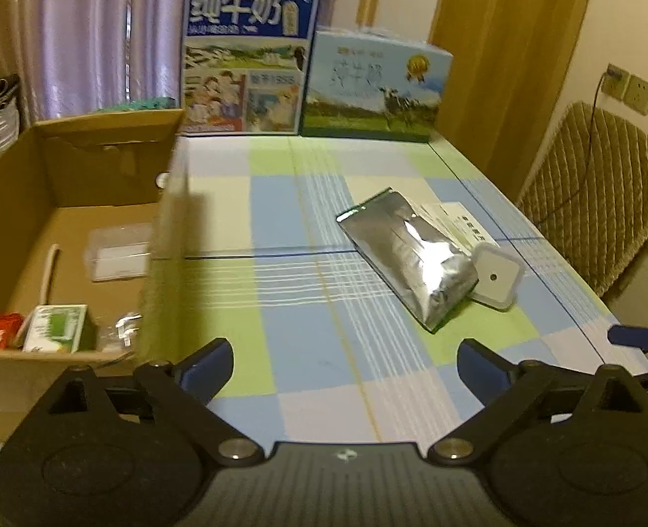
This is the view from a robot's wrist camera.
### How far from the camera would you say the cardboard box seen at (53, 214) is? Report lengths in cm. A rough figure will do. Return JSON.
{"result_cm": 39}

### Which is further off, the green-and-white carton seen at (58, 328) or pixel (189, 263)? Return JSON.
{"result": "pixel (189, 263)"}

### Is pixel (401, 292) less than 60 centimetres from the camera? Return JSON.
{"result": true}

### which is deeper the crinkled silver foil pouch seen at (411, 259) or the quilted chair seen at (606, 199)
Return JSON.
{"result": "quilted chair"}

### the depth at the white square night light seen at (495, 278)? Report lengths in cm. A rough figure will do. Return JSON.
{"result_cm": 38}

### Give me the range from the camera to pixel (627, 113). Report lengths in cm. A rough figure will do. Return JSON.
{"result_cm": 66}

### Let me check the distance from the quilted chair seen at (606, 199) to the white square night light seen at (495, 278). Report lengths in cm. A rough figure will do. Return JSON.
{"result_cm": 66}

